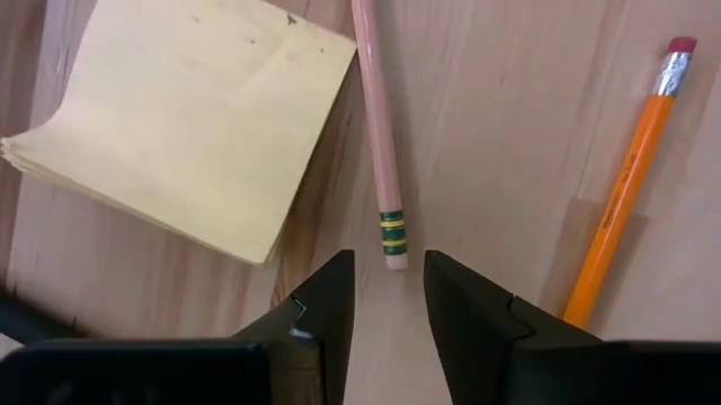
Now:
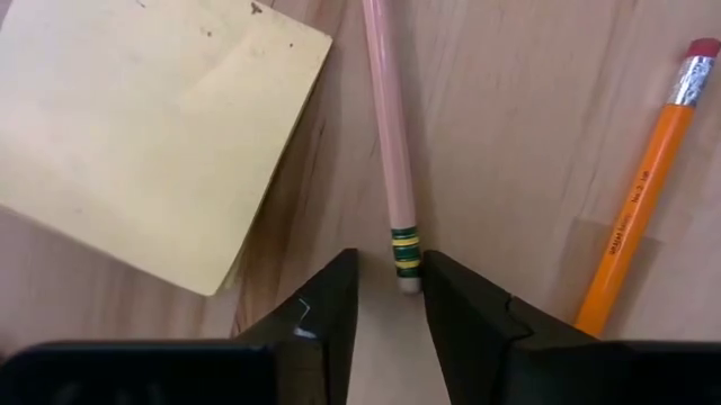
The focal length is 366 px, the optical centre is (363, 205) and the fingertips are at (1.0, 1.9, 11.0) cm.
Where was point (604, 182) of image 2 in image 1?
[597, 164]
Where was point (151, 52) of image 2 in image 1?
[205, 58]
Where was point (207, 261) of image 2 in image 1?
[255, 234]
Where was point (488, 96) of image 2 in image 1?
[493, 90]
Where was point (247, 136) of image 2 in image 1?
[286, 129]
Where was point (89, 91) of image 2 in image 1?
[156, 92]
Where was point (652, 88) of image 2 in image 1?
[638, 79]
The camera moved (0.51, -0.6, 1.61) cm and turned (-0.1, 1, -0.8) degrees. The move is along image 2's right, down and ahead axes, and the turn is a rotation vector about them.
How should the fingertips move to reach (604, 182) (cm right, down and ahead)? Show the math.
Same point in image 1: (597, 164)
Lens distortion: small
Without the rotation = (597, 164) rotated by (0.1, -1, 0.8) degrees = (589, 167)
Parallax in x = 589 - 604 = -15 px
Pixels from centre = 589 - 363 = 226 px
Depth = (focal length × move right - pixels from centre × move ahead) / parallax = (366 × 0.51 - 226 × 1.61) / (-15) = (186.66 - 363.86) / (-15) = -177.2 / (-15) = 11.8 cm
Right of the camera = (x - centre x) × depth / focal length = (604 - 363) × 11.8 / 366 = 7.8 cm
Down from the camera = (y - centre y) × depth / focal length = (182 - 205) × 11.8 / 366 = -0.7 cm
Offset = (right, down, depth) - fingertips = (7.8, -0.7, 11.8) - (1.0, 1.9, 11.0) = (6.8, -2.6, 0.8) cm
Between the fingers? no
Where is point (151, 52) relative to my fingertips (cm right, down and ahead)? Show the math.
Same point in image 1: (205, 58)
Lens distortion: small
Without the rotation = (205, 58) rotated by (0.1, -1, 0.8) degrees = (199, 54)
Parallax in x = 199 - 151 = 48 px
Pixels from centre = 199 - 363 = -164 px
Depth = (focal length × move right - pixels from centre × move ahead) / parallax = (366 × 0.51 - (-164) × 1.61) / 48 = (186.66 - (-264.04)) / 48 = 450.7 / 48 = 9.4 cm
Right of the camera = (x - centre x) × depth / focal length = (151 - 363) × 9.4 / 366 = -5.4 cm
Down from the camera = (y - centre y) × depth / focal length = (52 - 205) × 9.4 / 366 = -3.9 cm
Offset = (right, down, depth) - fingertips = (-5.4, -3.9, 9.4) - (1.0, 1.9, 11.0) = (-6.4, -5.8, -1.6) cm
Between the fingers? no
